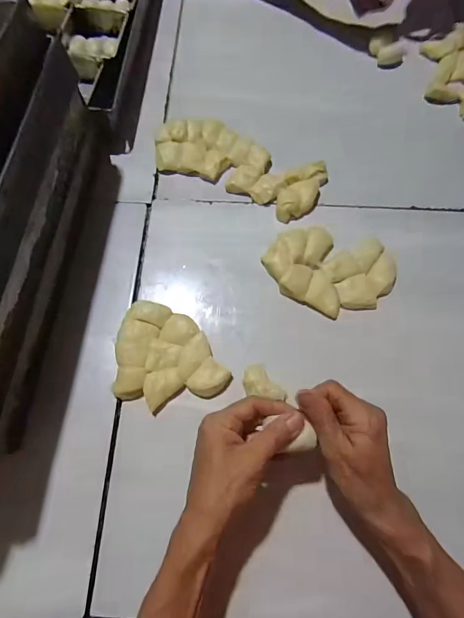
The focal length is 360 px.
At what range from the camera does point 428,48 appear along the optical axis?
600 mm

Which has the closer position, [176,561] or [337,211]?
[176,561]

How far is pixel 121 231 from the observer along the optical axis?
1.655ft

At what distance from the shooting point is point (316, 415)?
0.323 meters

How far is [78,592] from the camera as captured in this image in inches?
14.25

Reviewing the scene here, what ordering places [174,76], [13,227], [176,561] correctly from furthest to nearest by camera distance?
1. [174,76]
2. [13,227]
3. [176,561]

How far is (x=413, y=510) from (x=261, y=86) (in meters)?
0.778

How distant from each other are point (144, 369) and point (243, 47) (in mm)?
678

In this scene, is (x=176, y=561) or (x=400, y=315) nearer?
(x=176, y=561)

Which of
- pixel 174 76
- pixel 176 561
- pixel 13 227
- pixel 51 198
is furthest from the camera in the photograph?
pixel 174 76

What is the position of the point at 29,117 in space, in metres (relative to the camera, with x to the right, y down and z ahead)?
(-0.201, -0.190, 0.355)

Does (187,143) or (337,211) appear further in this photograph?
(337,211)

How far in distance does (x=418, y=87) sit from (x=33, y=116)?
0.595 m

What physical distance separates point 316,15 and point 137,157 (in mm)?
490

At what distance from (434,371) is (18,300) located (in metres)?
0.625

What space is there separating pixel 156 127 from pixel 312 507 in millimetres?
571

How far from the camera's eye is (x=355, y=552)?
37.5 centimetres

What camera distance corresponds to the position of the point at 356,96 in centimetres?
67.9

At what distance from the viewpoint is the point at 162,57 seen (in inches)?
24.36

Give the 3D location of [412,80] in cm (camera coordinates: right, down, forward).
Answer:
(30.8, -38.8, 60.8)

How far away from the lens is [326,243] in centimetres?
48.1

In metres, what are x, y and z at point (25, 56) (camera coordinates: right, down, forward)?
(-0.202, -0.246, 0.349)

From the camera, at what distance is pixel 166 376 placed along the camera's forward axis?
41.7 cm
